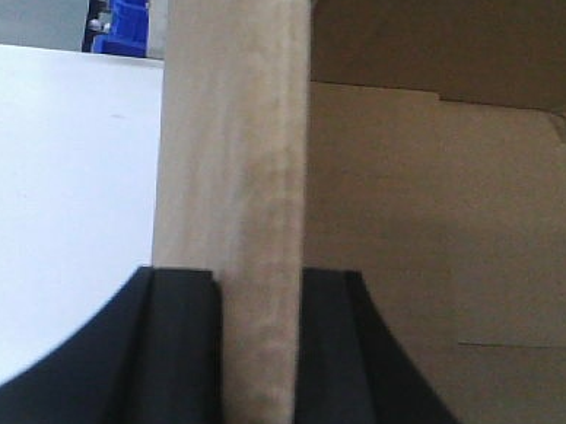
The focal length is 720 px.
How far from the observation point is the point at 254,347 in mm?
89

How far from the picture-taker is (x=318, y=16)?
32.2cm

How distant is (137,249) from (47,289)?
8.2 centimetres

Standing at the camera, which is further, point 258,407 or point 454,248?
point 454,248

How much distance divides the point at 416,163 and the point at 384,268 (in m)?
0.063

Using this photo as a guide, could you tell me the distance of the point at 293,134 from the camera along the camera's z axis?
0.094 metres

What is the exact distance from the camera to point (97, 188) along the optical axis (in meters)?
0.658

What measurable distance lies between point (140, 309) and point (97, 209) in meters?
0.570

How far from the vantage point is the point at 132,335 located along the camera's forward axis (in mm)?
91

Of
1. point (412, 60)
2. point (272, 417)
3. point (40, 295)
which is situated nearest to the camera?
point (272, 417)

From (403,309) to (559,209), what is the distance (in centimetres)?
11.2

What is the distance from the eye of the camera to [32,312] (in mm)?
580

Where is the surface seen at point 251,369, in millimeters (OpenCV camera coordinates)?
(-4, 19, 89)

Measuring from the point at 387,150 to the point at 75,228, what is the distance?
0.349m

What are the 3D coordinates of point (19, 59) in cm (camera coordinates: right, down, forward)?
(-27.2, -15.8, 71.8)

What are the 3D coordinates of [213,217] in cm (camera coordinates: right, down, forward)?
(-1.2, 0.1, 12.1)

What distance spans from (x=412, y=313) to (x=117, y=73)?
0.488 metres

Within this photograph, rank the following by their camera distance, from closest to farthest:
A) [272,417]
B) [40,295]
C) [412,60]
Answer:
[272,417] → [412,60] → [40,295]

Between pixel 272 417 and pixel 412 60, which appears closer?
pixel 272 417

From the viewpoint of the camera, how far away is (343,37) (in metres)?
0.341

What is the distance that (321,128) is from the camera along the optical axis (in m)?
0.383

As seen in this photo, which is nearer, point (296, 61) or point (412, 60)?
point (296, 61)

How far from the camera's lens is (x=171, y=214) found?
0.216m
